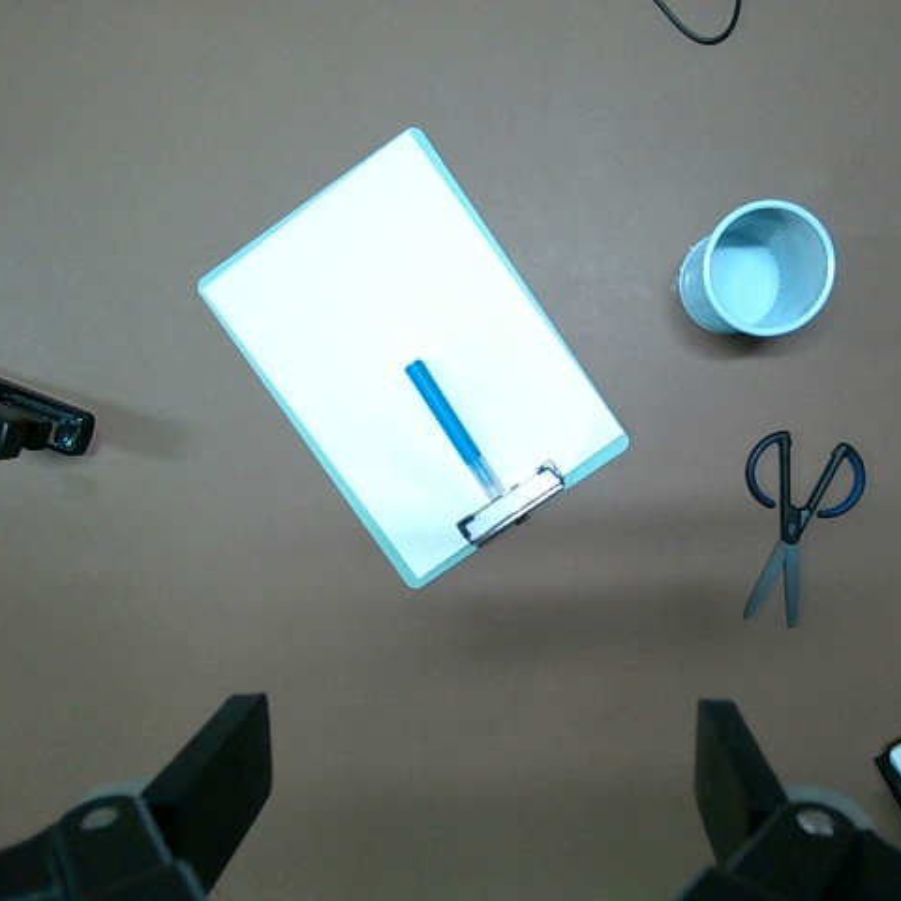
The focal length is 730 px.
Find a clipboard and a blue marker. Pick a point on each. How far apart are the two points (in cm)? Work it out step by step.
Clipboard: pixel (385, 273), depth ≈ 58.6 cm
Blue marker: pixel (417, 370), depth ≈ 57.8 cm
Difference in the image plane ≈ 8.4 cm
Depth difference = 58.6 − 57.8 = 0.8 cm
Distance = √(difference in the image plane² + depth difference²) = √(8.4² + 0.8²) = 8.4 cm
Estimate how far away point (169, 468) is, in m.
0.606
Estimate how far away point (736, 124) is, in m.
0.570
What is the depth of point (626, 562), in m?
0.606
